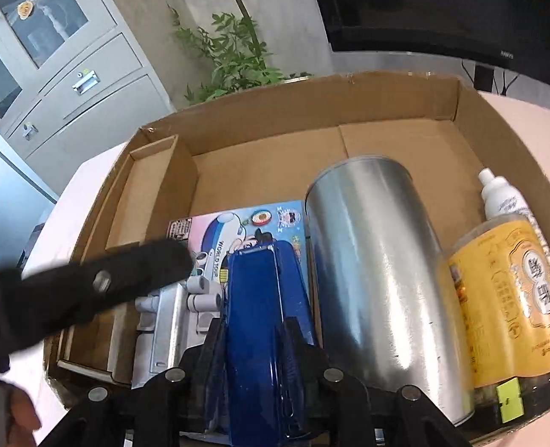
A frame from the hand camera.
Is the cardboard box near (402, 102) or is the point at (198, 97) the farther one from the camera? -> The point at (198, 97)
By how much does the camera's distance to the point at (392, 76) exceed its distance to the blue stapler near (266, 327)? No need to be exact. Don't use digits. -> Sixteen centimetres
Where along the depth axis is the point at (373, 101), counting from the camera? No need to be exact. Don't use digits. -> Thirty-two centimetres
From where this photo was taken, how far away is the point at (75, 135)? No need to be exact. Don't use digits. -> Seventy-six centimetres
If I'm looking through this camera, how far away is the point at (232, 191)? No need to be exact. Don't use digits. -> Thirty-three centimetres
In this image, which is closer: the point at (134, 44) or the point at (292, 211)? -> The point at (292, 211)
